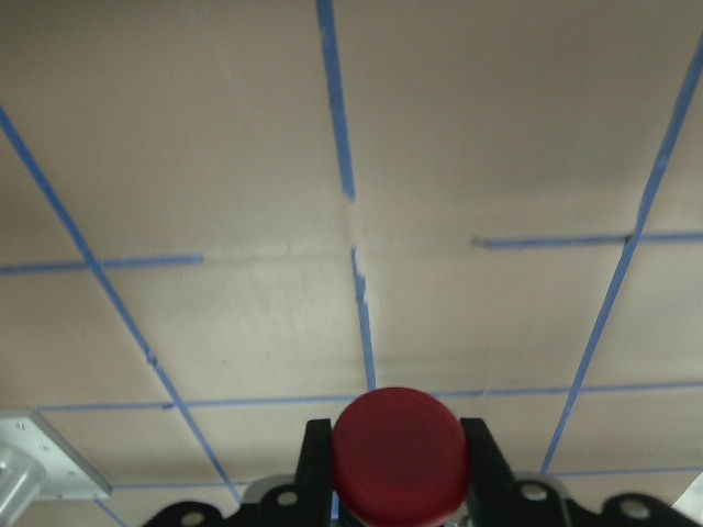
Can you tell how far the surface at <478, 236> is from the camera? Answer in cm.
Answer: Approximately 43.9 centimeters
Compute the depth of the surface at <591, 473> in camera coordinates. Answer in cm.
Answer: Approximately 76.3 centimeters
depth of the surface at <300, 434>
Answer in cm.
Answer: Approximately 68.2 centimeters
